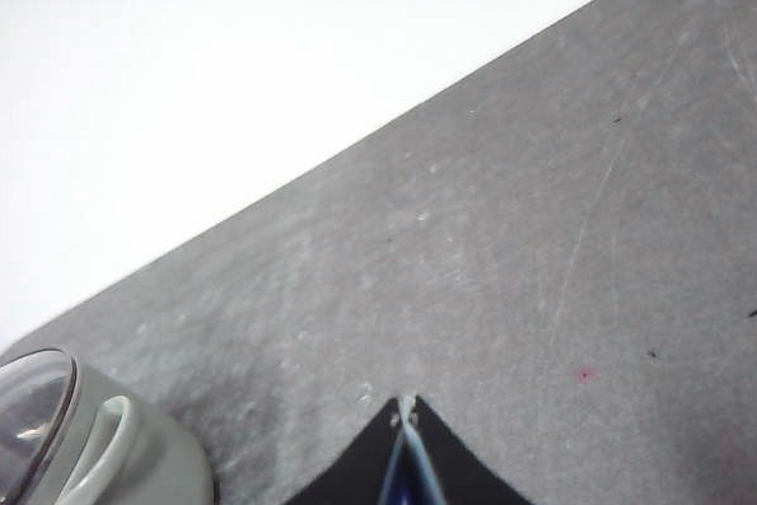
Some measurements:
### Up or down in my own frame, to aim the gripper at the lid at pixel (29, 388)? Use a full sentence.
To aim directly at the lid at pixel (29, 388), the end effector must shift, in its own frame, down.

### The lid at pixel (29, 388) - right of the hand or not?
no

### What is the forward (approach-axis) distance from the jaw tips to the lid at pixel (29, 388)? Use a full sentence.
The forward offset of the lid at pixel (29, 388) from the gripper's fingertips along the gripper's axis is 25.1 centimeters.

